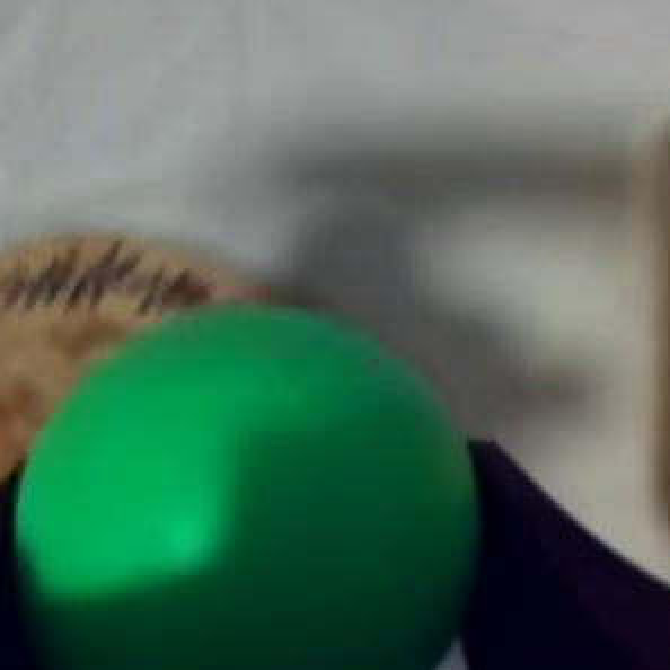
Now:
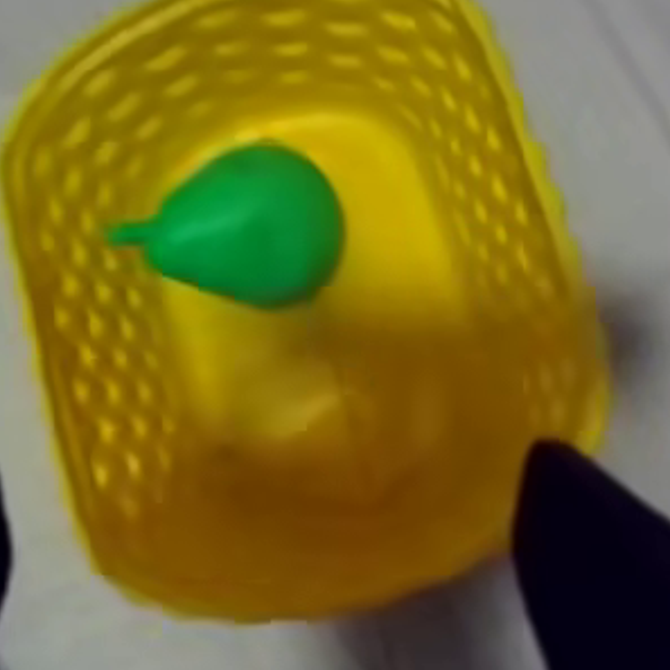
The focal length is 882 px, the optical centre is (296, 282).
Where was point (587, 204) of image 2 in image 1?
out of view
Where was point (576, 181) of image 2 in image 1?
out of view
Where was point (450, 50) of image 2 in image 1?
out of view
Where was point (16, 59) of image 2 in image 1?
out of view
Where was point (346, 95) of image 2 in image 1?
out of view
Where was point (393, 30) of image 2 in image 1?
out of view
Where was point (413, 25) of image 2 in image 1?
out of view
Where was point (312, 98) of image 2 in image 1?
out of view
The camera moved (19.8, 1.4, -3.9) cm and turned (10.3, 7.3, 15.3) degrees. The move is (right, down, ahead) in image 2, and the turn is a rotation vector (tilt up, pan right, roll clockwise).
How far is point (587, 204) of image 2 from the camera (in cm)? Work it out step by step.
In image 1: out of view, so can't triangulate
Depth ≈ 36.9 cm
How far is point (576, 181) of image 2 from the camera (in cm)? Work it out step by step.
In image 1: out of view, so can't triangulate
Depth ≈ 37.2 cm
